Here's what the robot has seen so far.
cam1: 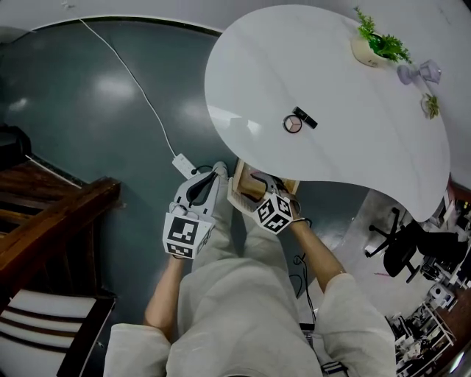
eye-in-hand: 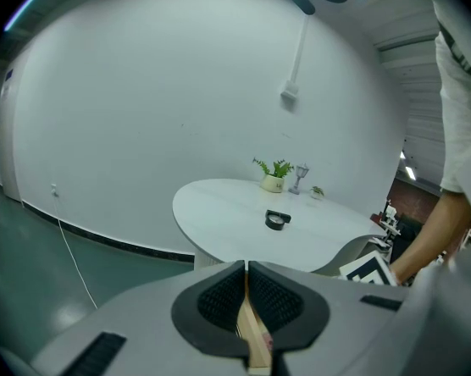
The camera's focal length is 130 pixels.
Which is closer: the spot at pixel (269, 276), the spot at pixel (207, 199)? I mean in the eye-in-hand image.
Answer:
spot at pixel (269, 276)
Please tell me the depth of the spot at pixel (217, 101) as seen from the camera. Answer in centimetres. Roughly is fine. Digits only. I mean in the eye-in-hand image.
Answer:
62
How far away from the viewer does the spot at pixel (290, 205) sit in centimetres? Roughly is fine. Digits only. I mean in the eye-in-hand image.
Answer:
51
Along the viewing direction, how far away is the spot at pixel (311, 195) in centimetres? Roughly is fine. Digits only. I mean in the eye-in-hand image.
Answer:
77
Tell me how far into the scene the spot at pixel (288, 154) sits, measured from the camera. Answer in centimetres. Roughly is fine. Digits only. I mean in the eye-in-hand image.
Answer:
75
